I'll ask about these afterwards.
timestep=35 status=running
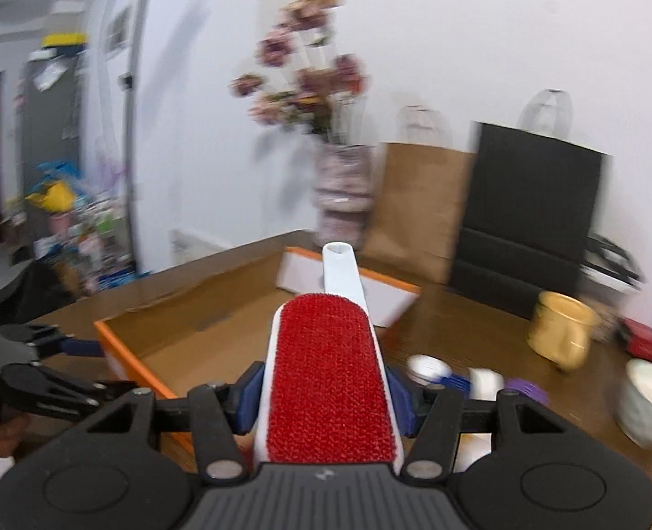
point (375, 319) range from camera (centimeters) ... 47.6
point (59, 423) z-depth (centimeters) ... 23.6
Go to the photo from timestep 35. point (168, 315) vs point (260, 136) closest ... point (168, 315)
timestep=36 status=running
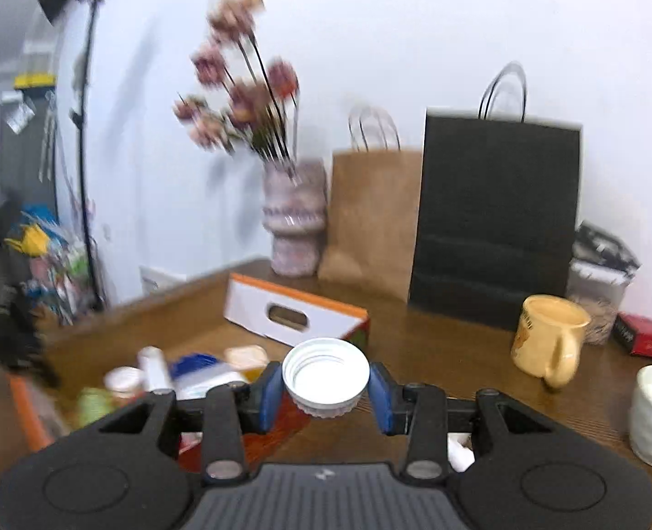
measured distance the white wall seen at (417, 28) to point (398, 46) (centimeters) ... 5.9
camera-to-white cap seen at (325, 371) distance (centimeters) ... 13.2
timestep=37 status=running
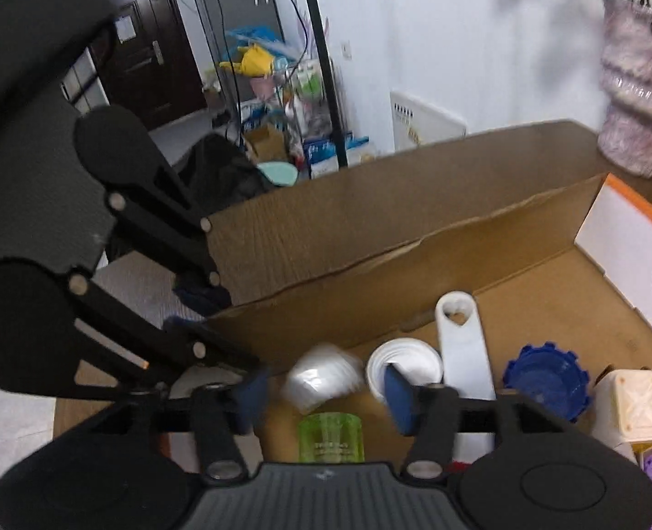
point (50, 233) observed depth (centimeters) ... 8.9
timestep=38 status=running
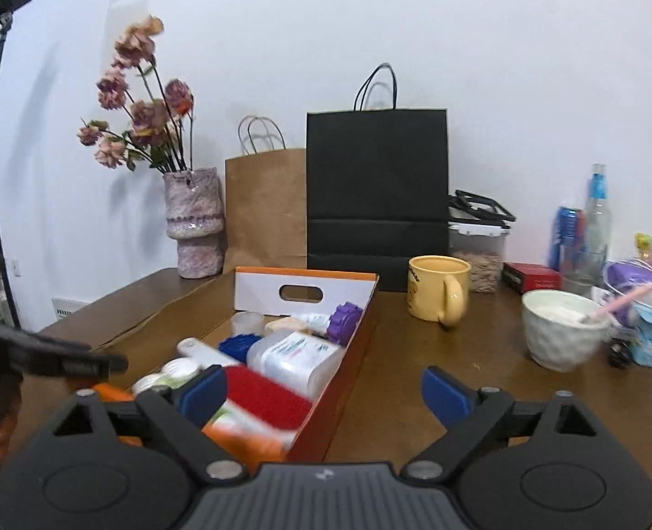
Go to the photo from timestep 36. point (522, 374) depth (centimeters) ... 35.8
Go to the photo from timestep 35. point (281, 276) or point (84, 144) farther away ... point (84, 144)
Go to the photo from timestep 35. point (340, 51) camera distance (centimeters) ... 75.0
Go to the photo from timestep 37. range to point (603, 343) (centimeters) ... 17.2
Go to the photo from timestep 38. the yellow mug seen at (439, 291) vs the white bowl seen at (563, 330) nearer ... white bowl
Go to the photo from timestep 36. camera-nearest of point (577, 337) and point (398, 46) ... point (577, 337)
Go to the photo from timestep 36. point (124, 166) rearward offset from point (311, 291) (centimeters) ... 63.4
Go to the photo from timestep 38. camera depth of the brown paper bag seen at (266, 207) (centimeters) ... 68.6
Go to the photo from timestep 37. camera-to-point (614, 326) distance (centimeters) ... 17.8
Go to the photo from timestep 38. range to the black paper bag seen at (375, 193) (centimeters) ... 58.0
